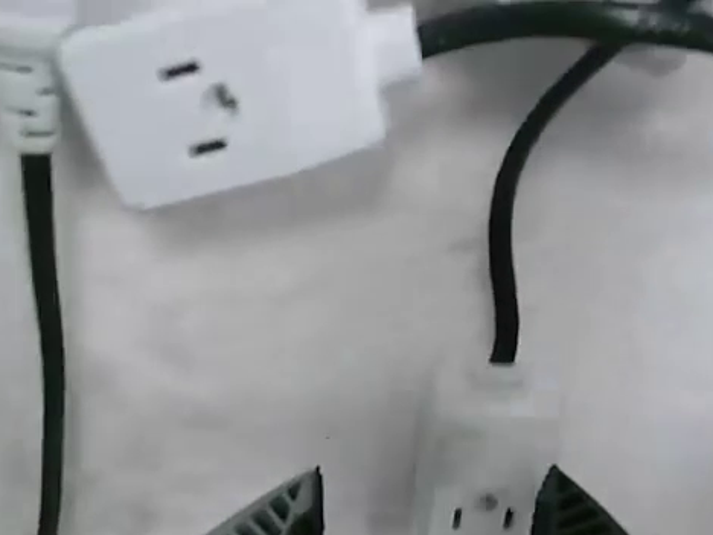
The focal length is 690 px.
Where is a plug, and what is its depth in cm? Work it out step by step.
Position in the image: (203, 98)
Endpoints: (84, 125), (417, 45)
Size in the image = sqrt((417 - 84)^2 + (125 - 45)^2) = 342 px
Physical size: about 5.0 cm
Depth = focal length * physical size / size in the image = 690 * 5.0 / 342 = 10.1 cm
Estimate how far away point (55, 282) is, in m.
0.135
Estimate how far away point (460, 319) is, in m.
0.145
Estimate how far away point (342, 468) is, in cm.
16.6
